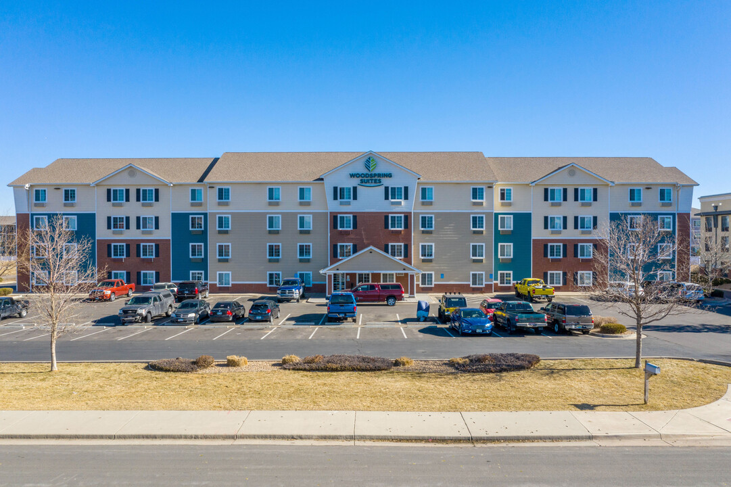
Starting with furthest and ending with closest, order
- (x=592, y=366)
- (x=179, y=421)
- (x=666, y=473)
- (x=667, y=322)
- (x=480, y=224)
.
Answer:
(x=480, y=224) → (x=667, y=322) → (x=592, y=366) → (x=179, y=421) → (x=666, y=473)

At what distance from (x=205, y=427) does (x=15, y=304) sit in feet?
98.7

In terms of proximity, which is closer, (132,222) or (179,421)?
(179,421)

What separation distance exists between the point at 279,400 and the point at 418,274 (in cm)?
3203

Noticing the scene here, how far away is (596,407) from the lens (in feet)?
43.3

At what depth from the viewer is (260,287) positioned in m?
46.6

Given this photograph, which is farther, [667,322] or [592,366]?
[667,322]

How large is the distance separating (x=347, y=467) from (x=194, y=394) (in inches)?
279

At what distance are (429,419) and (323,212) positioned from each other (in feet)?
118

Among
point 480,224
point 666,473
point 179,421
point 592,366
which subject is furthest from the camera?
point 480,224

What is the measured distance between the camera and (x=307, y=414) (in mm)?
12586

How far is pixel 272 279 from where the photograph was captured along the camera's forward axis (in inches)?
1838

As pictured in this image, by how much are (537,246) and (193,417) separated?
41864 mm

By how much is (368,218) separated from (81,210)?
101 feet

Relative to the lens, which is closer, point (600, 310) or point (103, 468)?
point (103, 468)

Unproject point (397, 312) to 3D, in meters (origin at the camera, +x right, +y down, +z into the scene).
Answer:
(2.52, 5.39, 34.53)

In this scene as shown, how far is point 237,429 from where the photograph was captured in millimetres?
11531

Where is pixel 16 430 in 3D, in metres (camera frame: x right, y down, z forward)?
(-9.09, 4.87, 11.58)

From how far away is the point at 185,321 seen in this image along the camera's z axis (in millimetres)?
29531

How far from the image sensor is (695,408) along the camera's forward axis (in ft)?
43.2

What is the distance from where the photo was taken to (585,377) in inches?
639

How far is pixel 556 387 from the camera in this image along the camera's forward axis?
1501 centimetres

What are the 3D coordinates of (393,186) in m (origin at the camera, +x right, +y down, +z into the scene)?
(2.92, -5.87, 45.62)
